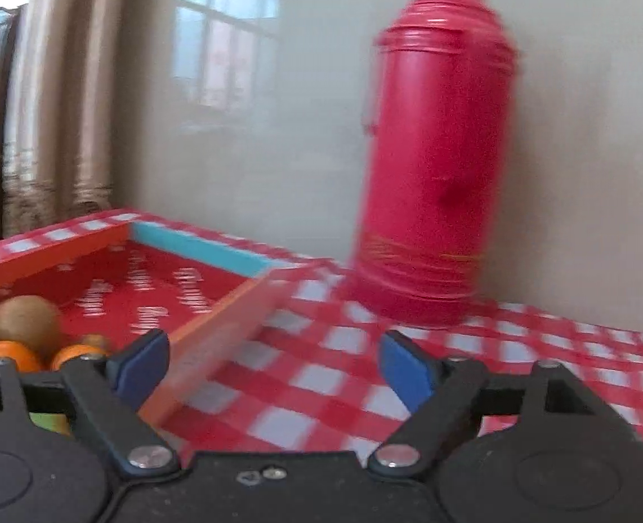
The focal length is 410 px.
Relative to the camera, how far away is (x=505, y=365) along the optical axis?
349 mm

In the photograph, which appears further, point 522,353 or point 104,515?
point 522,353

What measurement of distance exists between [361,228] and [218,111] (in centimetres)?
30.9

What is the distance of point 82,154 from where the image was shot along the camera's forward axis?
59.7cm

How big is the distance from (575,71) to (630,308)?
0.312 m

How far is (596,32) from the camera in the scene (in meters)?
0.384

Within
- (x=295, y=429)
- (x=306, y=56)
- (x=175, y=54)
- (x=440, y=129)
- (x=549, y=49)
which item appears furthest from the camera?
(x=175, y=54)

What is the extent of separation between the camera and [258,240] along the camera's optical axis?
0.611 m

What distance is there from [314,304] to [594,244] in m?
0.366

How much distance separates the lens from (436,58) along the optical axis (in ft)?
1.076

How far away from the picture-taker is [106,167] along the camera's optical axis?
2.059 feet

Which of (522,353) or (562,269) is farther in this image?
(562,269)

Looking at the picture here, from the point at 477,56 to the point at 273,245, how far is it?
397 mm

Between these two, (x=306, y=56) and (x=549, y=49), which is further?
(x=306, y=56)

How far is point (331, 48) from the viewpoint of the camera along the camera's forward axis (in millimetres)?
506

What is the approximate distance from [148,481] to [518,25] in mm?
559

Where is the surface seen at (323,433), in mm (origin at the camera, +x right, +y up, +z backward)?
(3, -108, -249)

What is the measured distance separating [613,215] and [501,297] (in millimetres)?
187

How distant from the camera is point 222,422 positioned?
9.50 inches

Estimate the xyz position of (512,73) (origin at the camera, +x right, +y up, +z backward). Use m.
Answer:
(0.188, 0.174, -0.343)

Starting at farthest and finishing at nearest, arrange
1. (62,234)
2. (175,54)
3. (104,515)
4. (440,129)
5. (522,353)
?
1. (175,54)
2. (62,234)
3. (522,353)
4. (440,129)
5. (104,515)

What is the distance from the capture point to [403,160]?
0.372 m

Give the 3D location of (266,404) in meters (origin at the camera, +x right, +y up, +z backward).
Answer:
(-0.035, -0.096, -0.268)
